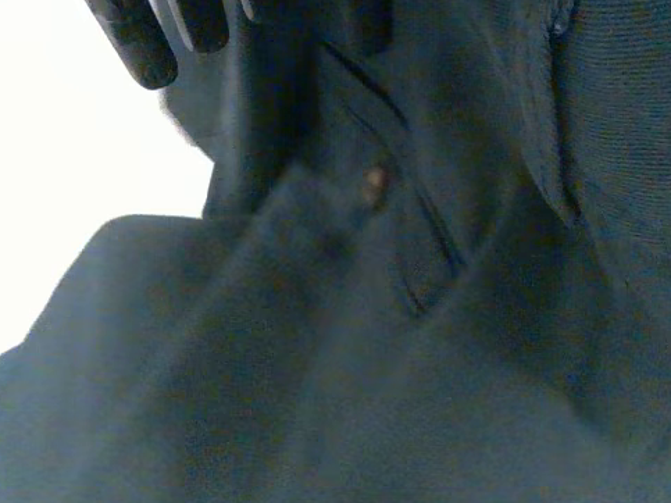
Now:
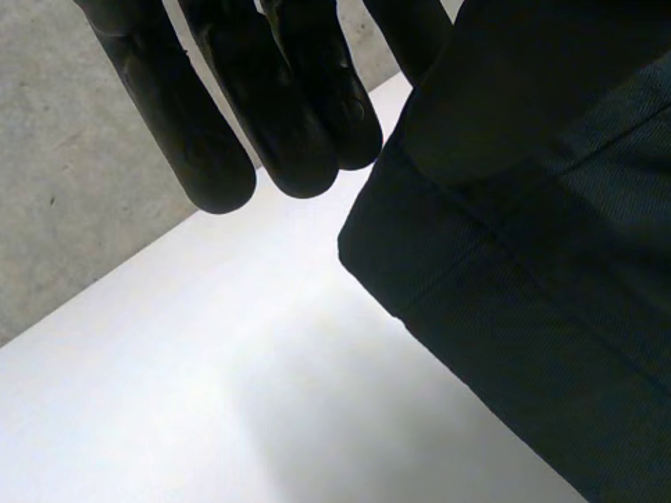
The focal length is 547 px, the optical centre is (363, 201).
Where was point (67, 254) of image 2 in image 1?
out of view
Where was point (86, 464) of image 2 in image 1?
out of view
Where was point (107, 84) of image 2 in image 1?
out of view
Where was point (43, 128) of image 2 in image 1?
out of view
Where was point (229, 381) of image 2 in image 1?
out of view
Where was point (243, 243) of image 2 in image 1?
out of view
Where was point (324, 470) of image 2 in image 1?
out of view
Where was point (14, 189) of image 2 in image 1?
out of view
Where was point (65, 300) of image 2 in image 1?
out of view
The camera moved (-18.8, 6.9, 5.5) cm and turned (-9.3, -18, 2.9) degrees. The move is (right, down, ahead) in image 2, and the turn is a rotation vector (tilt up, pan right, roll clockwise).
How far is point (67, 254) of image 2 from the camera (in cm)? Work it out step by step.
Match in image 1: out of view, so can't triangulate
Depth ≈ 59.3 cm
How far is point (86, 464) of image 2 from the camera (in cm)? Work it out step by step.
Match in image 1: out of view, so can't triangulate
Depth ≈ 34.4 cm
